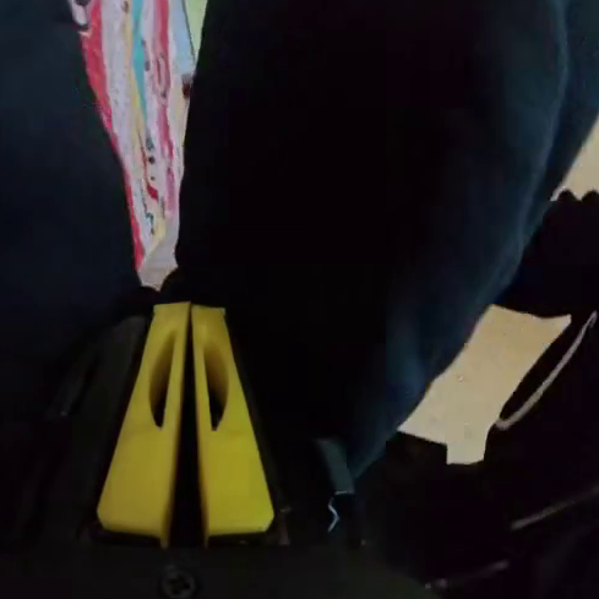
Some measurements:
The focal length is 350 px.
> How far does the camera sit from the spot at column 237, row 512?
about 6.2 cm
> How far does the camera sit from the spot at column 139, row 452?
about 6.7 cm
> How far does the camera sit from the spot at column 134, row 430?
about 7.1 cm
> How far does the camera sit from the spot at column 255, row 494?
about 6.6 cm
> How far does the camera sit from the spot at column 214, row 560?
about 4.7 cm
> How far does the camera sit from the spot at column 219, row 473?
about 6.8 cm
